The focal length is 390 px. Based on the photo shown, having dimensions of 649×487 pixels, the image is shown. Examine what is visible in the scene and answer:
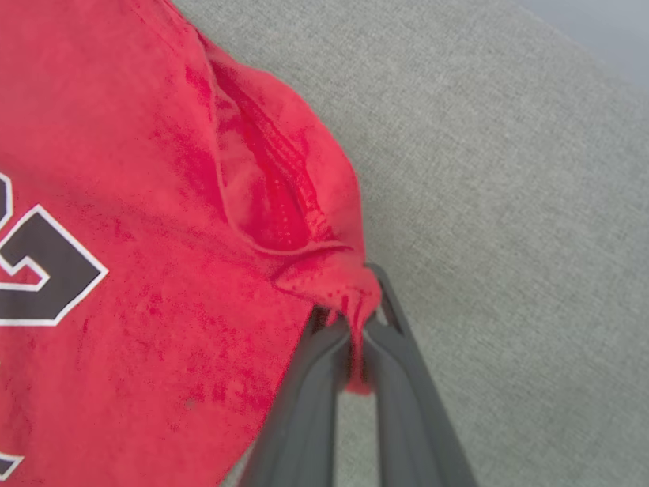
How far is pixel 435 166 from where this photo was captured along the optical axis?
185 millimetres

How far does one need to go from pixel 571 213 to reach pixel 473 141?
0.060 m

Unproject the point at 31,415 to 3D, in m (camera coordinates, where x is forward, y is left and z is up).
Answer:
(0.167, 0.125, -0.073)

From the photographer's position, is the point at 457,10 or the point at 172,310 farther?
the point at 457,10

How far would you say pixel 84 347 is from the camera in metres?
0.171

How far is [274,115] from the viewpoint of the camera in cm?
17.2

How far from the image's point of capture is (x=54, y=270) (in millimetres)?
178

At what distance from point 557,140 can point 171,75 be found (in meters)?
0.195

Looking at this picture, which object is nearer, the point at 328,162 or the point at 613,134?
the point at 328,162

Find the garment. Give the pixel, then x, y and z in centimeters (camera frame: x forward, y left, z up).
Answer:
[292,194], at (17.0, 1.4, 2.1)

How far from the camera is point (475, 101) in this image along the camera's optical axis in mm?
195

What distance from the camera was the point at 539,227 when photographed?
0.179 meters

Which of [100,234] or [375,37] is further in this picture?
[375,37]

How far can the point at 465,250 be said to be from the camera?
176 millimetres

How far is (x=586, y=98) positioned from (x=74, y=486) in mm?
309

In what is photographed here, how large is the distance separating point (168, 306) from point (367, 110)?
0.130m

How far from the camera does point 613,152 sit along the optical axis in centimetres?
19.2

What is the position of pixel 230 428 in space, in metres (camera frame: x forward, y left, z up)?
(0.164, 0.040, -0.079)
